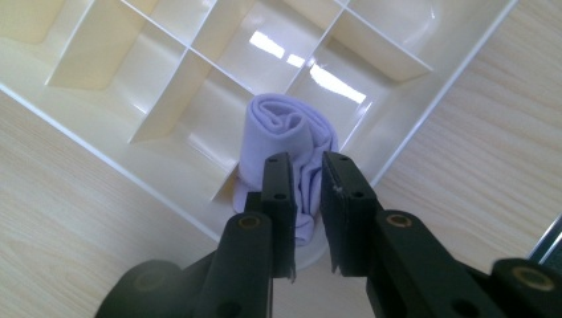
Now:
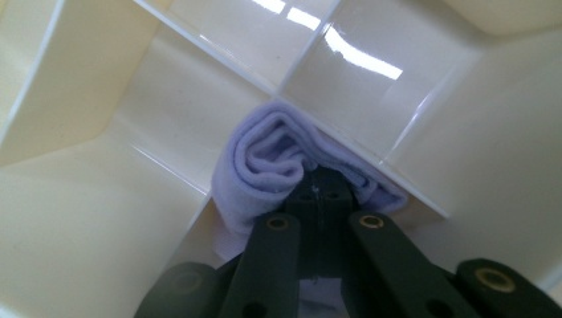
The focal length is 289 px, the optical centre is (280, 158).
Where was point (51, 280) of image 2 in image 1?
[168, 188]
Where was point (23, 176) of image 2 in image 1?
[143, 148]
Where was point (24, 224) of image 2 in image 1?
[151, 166]
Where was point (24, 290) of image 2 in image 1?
[160, 188]
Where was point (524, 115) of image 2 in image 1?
[394, 118]
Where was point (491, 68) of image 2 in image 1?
[393, 98]
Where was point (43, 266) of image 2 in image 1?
[163, 182]
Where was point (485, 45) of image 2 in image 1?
[393, 86]
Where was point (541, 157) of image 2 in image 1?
[391, 134]
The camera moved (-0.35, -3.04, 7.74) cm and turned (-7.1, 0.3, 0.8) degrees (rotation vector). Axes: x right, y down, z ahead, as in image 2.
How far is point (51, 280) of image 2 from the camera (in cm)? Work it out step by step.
Same point in image 1: (168, 188)
Lens distortion: small
Without the rotation = (168, 188) rotated by (7.1, -0.3, -0.8) degrees = (167, 154)
Shift in y = 154 − 280 = -126 px
Pixels from centre = 154 − 158 = -4 px
Depth = (focal length × move down − pixels from centre × move ahead) / shift = (289 × (-3.04) − (-4) × 7.74) / (-126) = (-878.56 − (-30.96)) / (-126) = -847.6 / (-126) = 6.7 cm
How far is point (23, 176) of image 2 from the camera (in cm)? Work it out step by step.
Same point in image 1: (143, 148)
Lens distortion: small
Without the rotation = (143, 148) rotated by (7.1, -0.3, -0.8) degrees = (139, 114)
Shift in x = 139 − 23 = 116 px
Pixels from centre = 139 − 280 = -141 px
Depth = (focal length × move right − pixels from centre × move ahead) / shift = (289 × (-0.35) − (-141) × 7.74) / 116 = (-101.15 − (-1091.34)) / 116 = 990.19 / 116 = 8.5 cm
